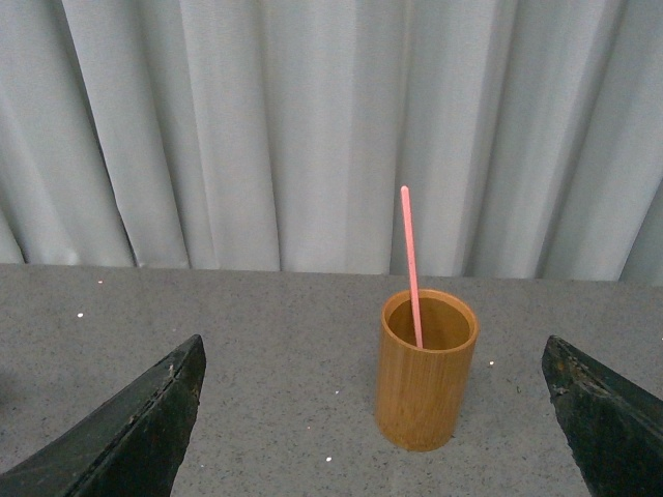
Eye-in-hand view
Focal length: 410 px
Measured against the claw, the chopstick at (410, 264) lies right.
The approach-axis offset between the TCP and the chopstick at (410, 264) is twenty-four centimetres.
